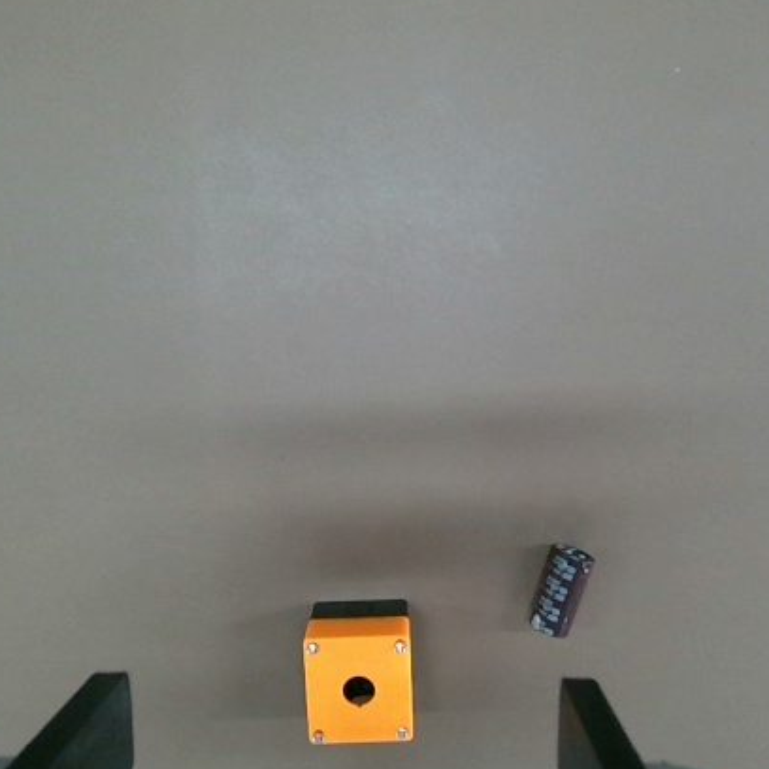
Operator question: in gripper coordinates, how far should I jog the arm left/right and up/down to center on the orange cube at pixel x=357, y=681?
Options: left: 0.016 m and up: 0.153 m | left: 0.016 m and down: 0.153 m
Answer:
left: 0.016 m and down: 0.153 m
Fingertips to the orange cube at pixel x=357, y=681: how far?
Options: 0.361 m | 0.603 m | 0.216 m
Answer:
0.361 m
